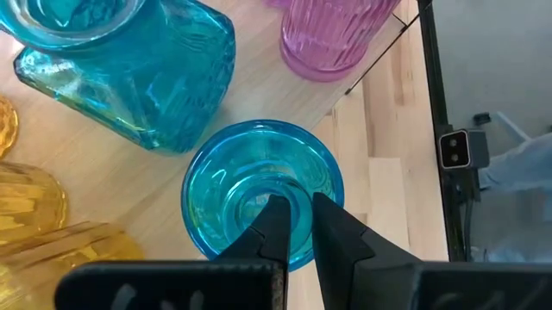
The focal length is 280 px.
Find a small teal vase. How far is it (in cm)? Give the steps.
Location: (258, 186)
Edge pixels: (183, 181), (343, 203)
Apparent size = sqrt((343 - 183)**2 + (203 - 181)**2) = 162 px
Real size ~ 6.7 cm
Depth = focal length * real size / apparent size = 280 * 6.7 / 162 = 11.6 cm
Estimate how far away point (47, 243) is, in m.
0.125
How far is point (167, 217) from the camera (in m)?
0.192
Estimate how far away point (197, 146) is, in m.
0.200
